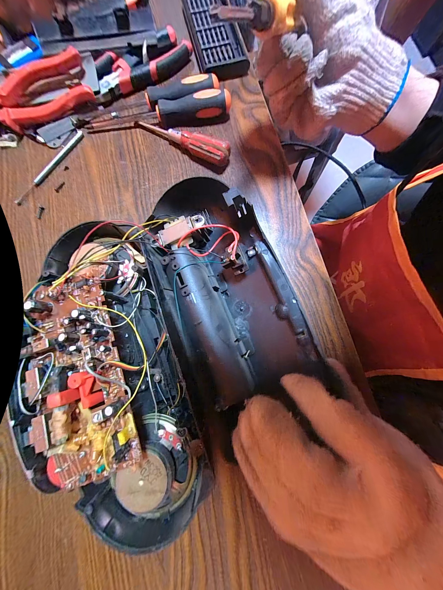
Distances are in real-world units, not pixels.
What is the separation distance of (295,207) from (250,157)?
9.2 cm

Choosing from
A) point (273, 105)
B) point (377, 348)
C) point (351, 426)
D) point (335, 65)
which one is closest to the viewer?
point (351, 426)

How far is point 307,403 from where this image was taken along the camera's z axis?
129 millimetres

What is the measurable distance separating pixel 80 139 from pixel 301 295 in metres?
0.35

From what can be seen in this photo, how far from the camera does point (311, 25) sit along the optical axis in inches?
6.32

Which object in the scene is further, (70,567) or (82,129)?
(82,129)

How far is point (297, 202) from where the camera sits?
0.812 ft

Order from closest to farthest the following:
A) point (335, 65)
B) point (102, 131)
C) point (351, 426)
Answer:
1. point (351, 426)
2. point (335, 65)
3. point (102, 131)

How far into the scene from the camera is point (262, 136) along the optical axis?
0.877 feet

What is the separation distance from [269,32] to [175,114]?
157 millimetres

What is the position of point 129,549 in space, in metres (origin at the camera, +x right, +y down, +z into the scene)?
(-0.064, 0.179, 0.138)

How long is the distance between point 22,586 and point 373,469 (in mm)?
315

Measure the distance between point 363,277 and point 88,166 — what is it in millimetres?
381

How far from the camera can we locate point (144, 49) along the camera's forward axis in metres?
0.26

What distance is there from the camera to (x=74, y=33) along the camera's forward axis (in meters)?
0.26

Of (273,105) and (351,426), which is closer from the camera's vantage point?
(351,426)

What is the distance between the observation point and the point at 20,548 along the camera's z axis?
18.1cm

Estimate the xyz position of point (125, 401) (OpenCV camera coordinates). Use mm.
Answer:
(-71, 79, 145)

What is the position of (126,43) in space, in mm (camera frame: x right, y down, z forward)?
(-127, -338, 264)

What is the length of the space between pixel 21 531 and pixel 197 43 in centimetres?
61.1

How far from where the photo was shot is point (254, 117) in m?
0.27

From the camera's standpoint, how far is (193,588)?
0.18 meters

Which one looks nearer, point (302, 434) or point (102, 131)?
point (302, 434)
